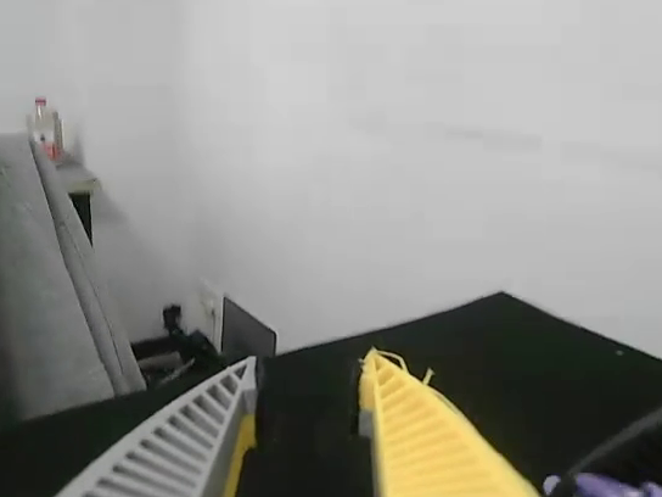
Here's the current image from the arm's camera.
<question>Between pixel (583, 176) and pixel (231, 465), which is at greater depth?</question>
<answer>Pixel (583, 176).</answer>
<question>Between pixel (405, 334) and pixel (516, 158), which is at greater depth?</question>
<answer>Pixel (516, 158).</answer>
<question>Between pixel (604, 386) and pixel (175, 46), which is at greater depth?</question>
<answer>Pixel (175, 46).</answer>
<question>how far away is pixel (12, 40) from the camera in this shot
Answer in meters. Round it.</question>
<answer>Roughly 1.55 metres.</answer>
<question>How far are pixel (405, 334) and pixel (175, 46) from each other? Answer in meters. Round it.</question>
<answer>Roughly 1.36 metres.</answer>
<question>how far pixel (231, 465) from pixel (516, 158)
Answer in meters. Round it.</question>
<answer>Roughly 0.77 metres.</answer>
